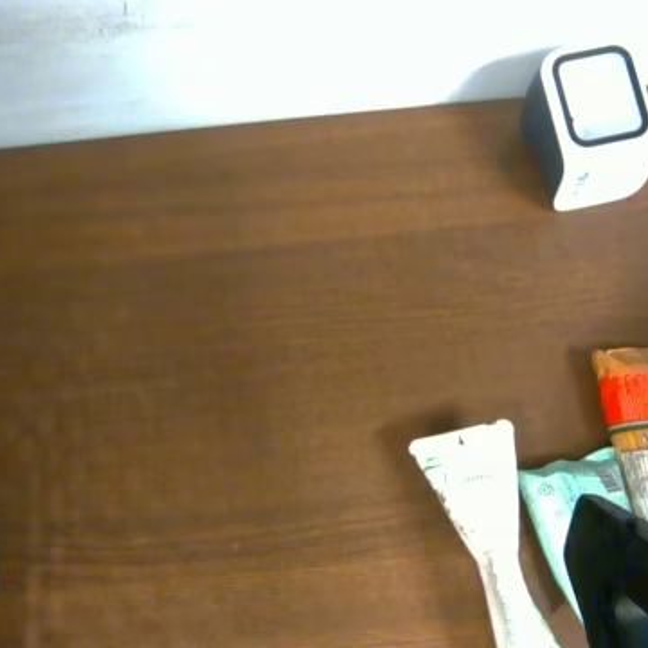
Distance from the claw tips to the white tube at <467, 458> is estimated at 37.0 centimetres.
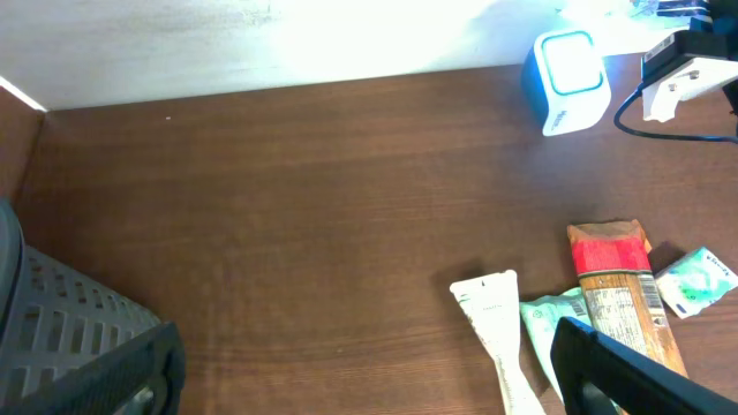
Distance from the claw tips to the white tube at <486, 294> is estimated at 37.3 centimetres.
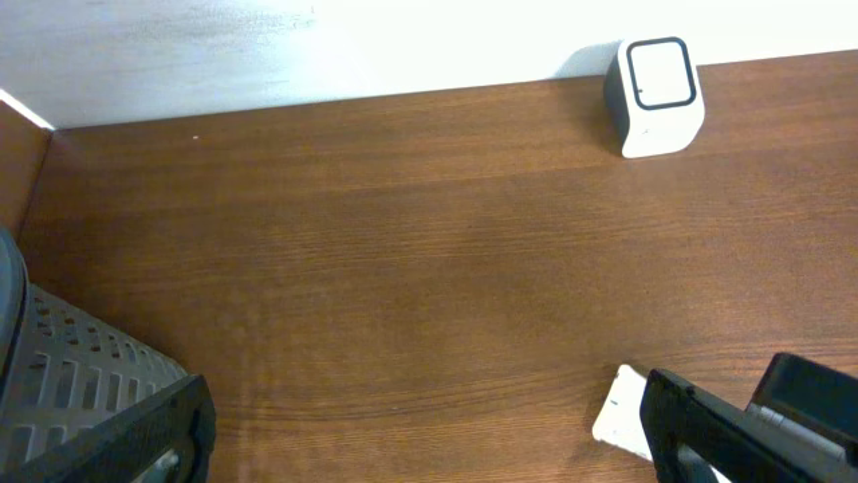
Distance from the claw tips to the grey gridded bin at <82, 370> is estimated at 29.6 centimetres.
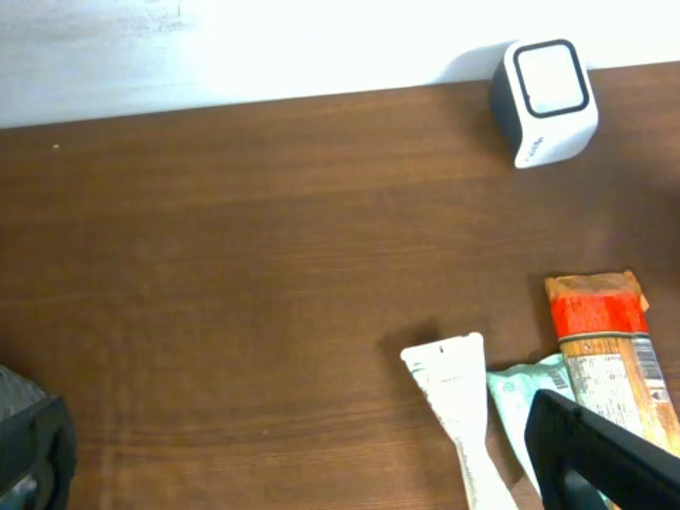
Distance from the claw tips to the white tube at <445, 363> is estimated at 37.3 centimetres.
